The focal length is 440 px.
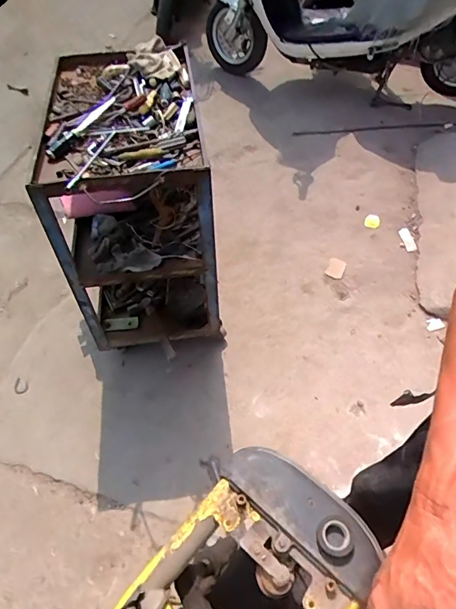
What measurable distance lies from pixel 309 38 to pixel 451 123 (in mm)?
786

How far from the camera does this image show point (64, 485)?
1213 mm

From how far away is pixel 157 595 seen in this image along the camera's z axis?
24.72 inches

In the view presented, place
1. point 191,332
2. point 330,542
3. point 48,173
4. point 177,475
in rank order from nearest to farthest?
point 330,542
point 48,173
point 177,475
point 191,332

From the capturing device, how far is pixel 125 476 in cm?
121.6

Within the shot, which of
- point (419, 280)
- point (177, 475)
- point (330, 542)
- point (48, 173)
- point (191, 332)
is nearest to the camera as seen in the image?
point (330, 542)

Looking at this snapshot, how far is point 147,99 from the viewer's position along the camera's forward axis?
1.063 metres

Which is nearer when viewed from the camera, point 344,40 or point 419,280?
point 419,280

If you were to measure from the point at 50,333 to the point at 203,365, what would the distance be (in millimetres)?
525

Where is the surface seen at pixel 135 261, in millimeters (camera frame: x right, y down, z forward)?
(-240, -111, 1156)

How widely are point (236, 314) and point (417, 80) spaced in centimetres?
166.8

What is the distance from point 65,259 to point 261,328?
699 mm

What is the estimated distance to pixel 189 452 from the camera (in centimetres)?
126.2

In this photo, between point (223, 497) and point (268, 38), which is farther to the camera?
point (268, 38)

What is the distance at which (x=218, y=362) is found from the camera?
1422 millimetres

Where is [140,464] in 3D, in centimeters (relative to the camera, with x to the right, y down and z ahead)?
(-24.4, 44.6, 123.6)

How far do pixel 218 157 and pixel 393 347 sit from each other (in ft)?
3.635

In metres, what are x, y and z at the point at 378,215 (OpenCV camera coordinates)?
(0.614, -0.365, 1.818)

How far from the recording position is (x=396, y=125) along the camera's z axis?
7.040 feet

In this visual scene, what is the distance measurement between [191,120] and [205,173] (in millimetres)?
232

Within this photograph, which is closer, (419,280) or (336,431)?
(336,431)

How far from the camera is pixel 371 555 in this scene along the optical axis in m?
0.634

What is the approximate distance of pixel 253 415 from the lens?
133.5 cm
